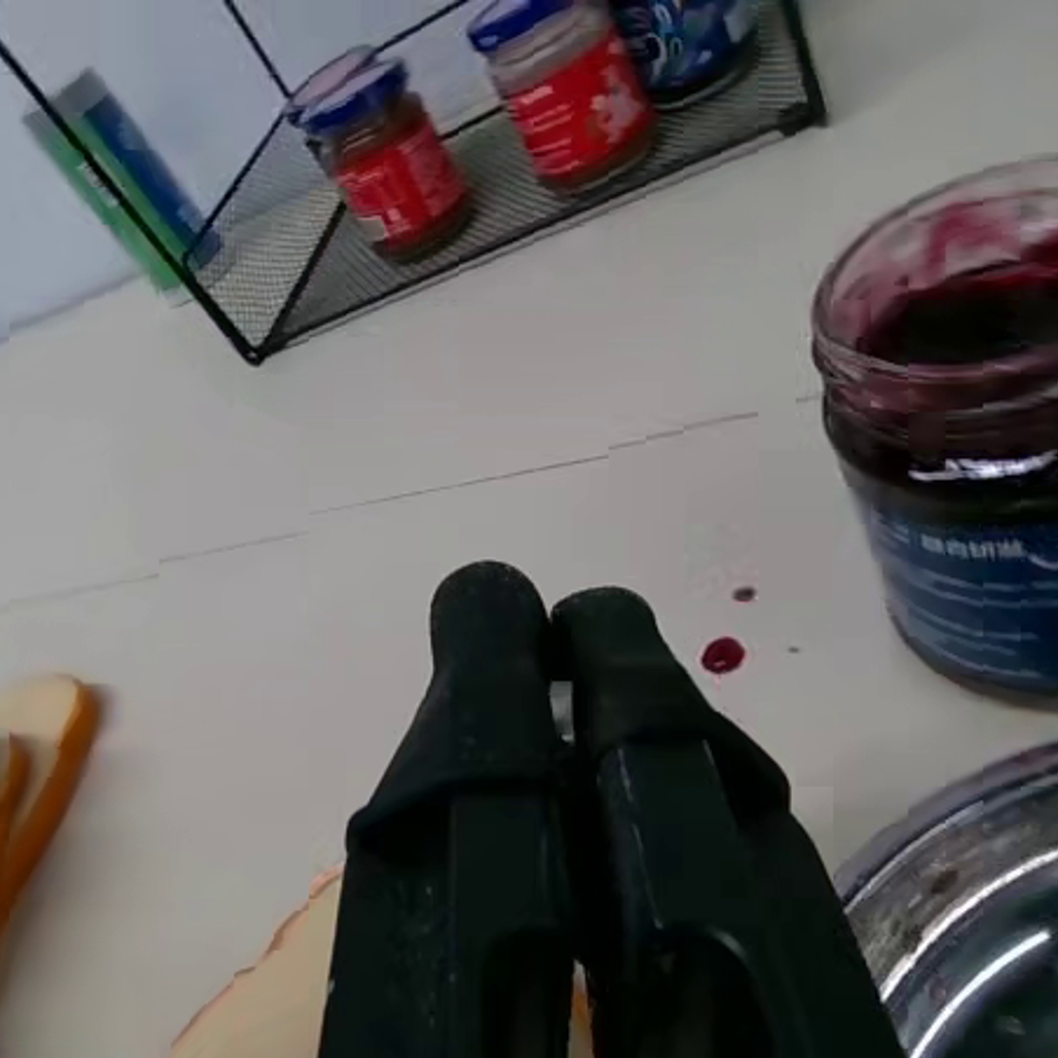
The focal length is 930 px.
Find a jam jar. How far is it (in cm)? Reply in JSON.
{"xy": [394, 169], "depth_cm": 43.0}
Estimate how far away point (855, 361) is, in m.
0.140
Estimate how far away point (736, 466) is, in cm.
25.4
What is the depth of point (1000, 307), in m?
0.145
